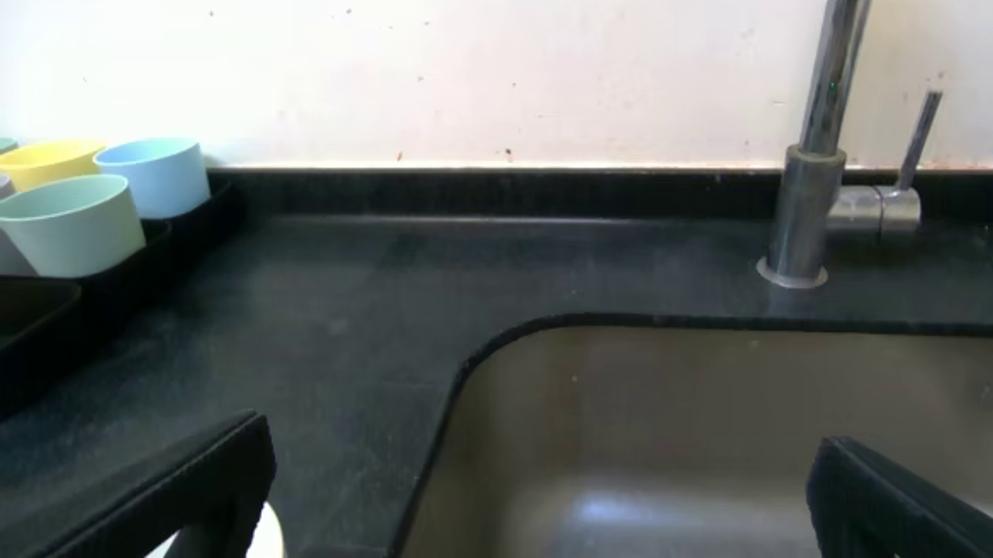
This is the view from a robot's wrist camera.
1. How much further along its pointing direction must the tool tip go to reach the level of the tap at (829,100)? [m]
0.281 metres
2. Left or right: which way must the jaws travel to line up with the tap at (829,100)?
right
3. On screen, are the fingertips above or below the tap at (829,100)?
below
